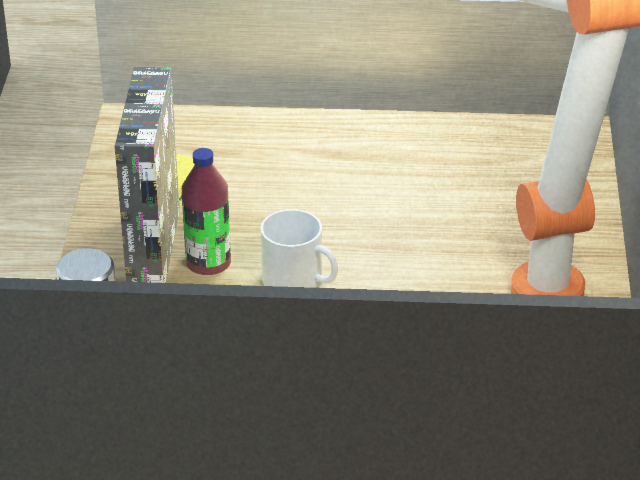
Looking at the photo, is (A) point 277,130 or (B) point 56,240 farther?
(B) point 56,240

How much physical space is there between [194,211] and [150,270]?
0.11 meters

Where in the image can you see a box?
(148, 175)

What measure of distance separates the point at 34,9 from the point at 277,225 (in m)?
2.07

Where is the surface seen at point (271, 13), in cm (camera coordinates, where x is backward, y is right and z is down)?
(-309.8, -8.0, -37.6)

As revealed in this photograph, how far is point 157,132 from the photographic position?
2.62 meters

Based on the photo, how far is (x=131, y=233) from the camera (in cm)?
267.9

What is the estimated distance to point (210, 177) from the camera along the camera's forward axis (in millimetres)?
2688

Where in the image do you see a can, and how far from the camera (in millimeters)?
[86, 266], 2735 millimeters

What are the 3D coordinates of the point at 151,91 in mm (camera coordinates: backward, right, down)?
(-2694, -243, -214)

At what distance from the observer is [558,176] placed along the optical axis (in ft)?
8.30

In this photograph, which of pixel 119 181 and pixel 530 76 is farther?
pixel 530 76

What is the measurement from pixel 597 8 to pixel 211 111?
1.01 metres

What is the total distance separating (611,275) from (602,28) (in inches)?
23.19

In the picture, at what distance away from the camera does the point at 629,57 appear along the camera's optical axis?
9.320 feet

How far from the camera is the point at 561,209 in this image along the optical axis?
2.58 m

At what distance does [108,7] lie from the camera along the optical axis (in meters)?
3.11

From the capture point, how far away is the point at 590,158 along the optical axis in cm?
251.3

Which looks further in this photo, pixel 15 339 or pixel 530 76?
pixel 530 76
